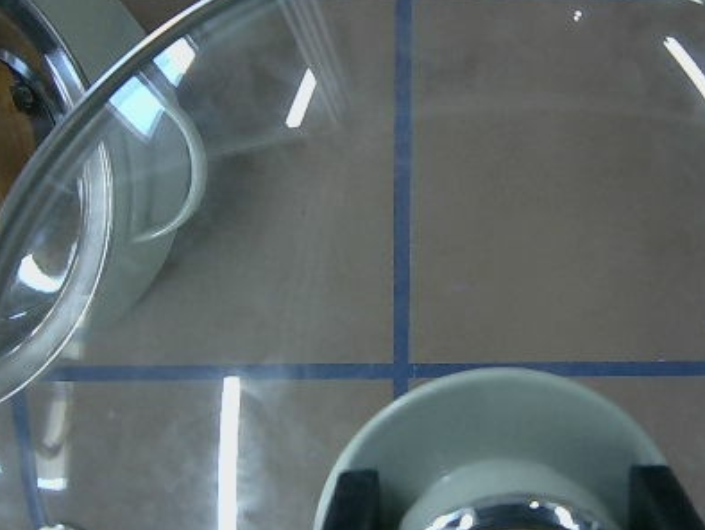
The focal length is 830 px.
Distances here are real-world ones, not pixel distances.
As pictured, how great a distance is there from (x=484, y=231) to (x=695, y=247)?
13.2 centimetres

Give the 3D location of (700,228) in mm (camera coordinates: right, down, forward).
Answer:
(214, -22, 491)

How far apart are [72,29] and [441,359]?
0.28 m

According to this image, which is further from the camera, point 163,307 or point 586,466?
point 163,307

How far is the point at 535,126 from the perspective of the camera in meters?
0.46

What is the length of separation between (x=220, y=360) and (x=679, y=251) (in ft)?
0.92

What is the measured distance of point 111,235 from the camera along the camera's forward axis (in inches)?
14.57

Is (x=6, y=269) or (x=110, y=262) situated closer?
(x=6, y=269)

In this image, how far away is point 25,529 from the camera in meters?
0.21

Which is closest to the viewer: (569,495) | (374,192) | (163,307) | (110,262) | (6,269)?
(569,495)

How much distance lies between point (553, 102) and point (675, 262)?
0.480 feet

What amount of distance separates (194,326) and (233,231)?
0.05m

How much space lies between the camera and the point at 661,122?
1.316ft

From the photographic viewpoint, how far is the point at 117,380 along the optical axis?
43.6cm

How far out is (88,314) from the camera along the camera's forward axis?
0.41 meters

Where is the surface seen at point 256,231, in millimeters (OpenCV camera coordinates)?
(-51, -18, 453)

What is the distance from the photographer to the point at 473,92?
428 mm

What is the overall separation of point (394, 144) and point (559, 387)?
0.31m

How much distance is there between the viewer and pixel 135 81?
18.5 cm

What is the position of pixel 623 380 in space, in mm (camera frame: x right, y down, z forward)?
(173, 74, 521)

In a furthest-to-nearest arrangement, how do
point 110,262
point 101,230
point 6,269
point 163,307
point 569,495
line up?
1. point 163,307
2. point 110,262
3. point 101,230
4. point 6,269
5. point 569,495

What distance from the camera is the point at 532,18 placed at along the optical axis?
1.285 ft
